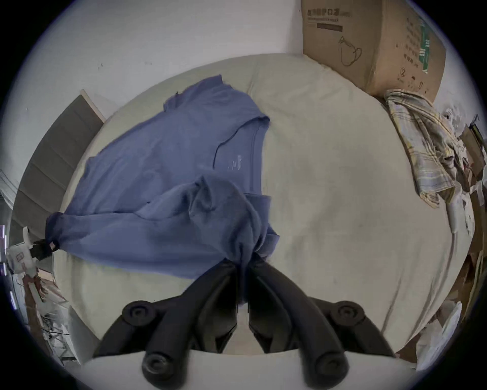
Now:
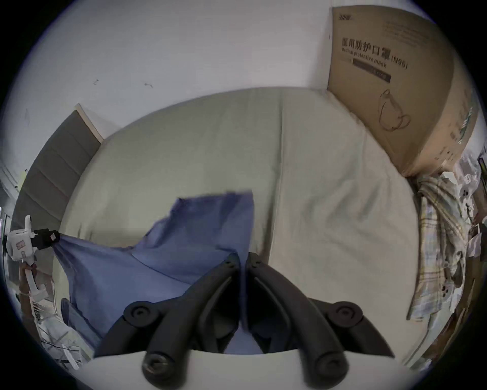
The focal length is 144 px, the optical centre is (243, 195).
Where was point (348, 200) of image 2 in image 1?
[308, 93]
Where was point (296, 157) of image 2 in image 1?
[265, 79]
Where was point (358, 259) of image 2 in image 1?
[323, 119]
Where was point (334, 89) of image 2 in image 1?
[308, 52]
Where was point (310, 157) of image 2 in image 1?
[276, 78]
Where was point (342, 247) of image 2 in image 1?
[305, 112]
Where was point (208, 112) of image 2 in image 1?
[200, 73]
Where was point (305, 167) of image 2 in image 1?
[271, 82]
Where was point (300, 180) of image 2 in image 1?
[267, 87]
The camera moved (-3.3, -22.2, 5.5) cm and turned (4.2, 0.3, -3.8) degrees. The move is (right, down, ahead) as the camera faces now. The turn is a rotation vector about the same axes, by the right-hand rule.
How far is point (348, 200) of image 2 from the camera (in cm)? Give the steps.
Match in image 1: (308, 93)
Lens distortion: too large to triangulate
Estimated depth ≈ 23.0 cm
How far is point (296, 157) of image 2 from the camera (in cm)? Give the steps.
Match in image 1: (265, 79)
Lens distortion: too large to triangulate
Estimated depth ≈ 29.7 cm
